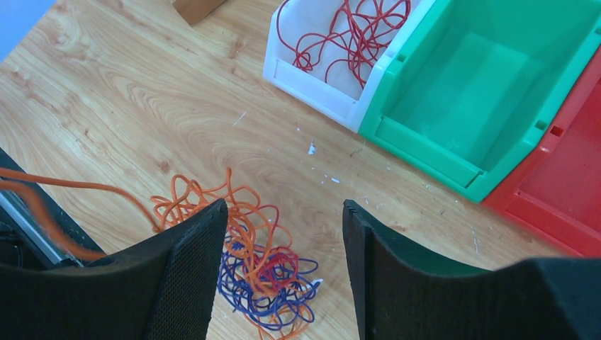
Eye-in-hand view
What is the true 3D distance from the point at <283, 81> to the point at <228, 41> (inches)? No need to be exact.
5 inches

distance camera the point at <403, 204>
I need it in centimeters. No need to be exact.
29 centimeters

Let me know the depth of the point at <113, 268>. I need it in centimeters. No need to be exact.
6 centimeters

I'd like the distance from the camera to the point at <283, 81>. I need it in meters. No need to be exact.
0.32 meters

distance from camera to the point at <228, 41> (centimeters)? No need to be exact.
39 centimeters

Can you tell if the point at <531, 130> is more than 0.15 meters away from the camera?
yes

